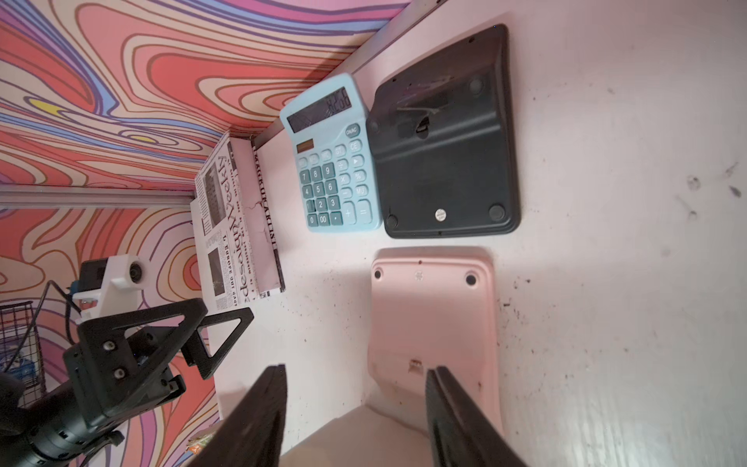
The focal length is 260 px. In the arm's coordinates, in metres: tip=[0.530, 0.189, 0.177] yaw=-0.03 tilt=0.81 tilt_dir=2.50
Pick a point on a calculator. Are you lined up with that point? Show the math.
Calculator: at (323, 119)
Spot straight below the gripper: (484, 296)
Error right in the picture ≈ -0.163 m
Error up in the picture ≈ 0.160 m
Picture right, in the arm's axes = (cos(yaw), sin(yaw)) = (cos(-0.03), sin(-0.03)) = (1.000, -0.030)
Picture up, in the arm's axes = (-sin(yaw), cos(yaw)) = (0.030, 1.000)
Move = error right * picture right + error up * picture up = -0.163 * (1.000, -0.030) + 0.160 * (0.030, 1.000) = (-0.158, 0.165) m
Target = tip + move = (0.530, 0.189) + (-0.158, 0.165) = (0.372, 0.354) m
Length of the move = sqrt((-0.158)^2 + 0.165^2) = 0.228 m
Lined up (within 0.02 m)? 0.228 >= 0.02, so no
